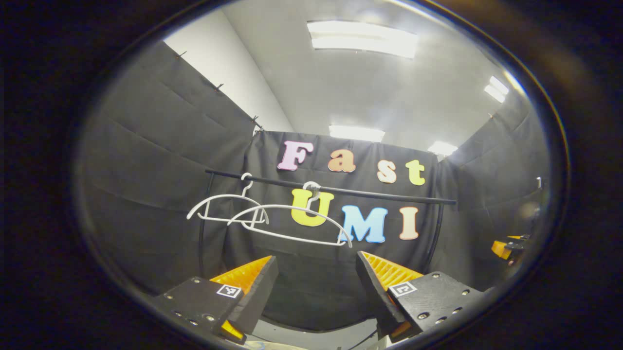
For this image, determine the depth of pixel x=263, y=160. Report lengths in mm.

1380 mm

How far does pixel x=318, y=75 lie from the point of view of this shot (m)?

1.822 m

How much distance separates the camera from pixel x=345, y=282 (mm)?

802 mm

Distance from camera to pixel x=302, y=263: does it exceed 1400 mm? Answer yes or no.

no

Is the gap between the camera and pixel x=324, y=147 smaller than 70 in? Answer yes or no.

yes

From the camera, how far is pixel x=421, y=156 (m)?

1.094 m

